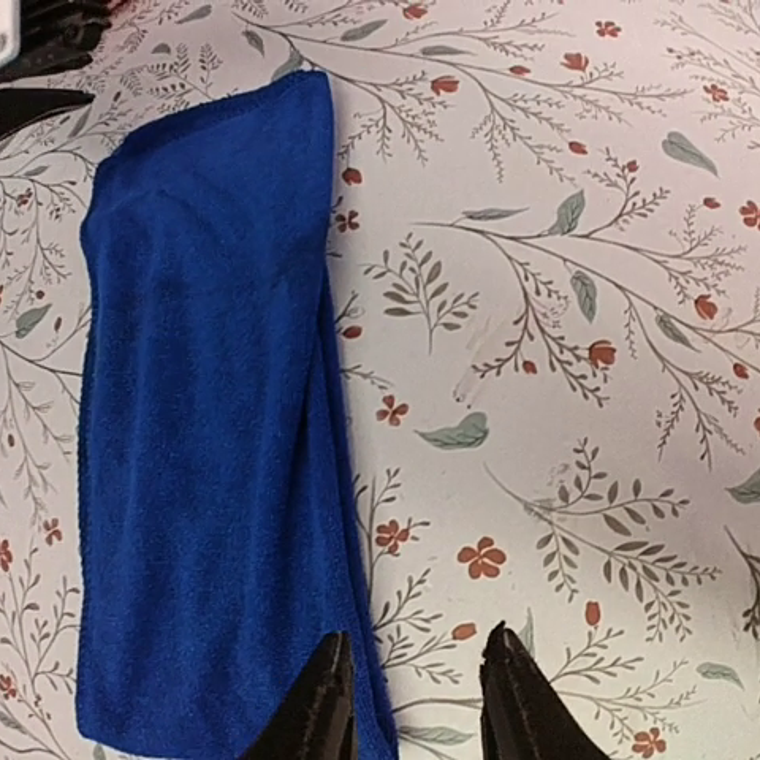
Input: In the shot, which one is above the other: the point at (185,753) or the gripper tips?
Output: the gripper tips
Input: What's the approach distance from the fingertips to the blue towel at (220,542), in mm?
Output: 91 millimetres
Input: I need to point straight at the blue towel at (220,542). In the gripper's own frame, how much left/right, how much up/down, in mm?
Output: left: 77 millimetres, down: 58 millimetres
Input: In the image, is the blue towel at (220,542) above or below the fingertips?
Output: above
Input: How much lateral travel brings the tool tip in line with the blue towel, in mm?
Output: left: 77 millimetres
